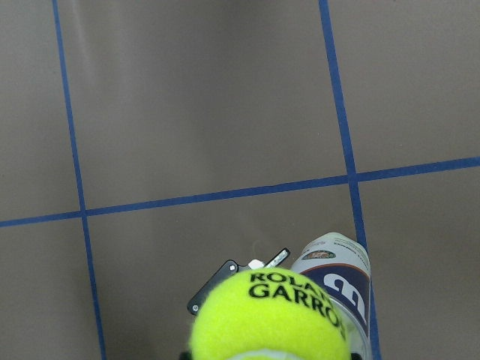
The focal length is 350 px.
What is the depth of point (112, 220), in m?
0.52
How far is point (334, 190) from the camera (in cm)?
40.5
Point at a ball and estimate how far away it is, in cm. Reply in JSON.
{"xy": [265, 314], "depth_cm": 13.1}
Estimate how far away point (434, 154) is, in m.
0.37
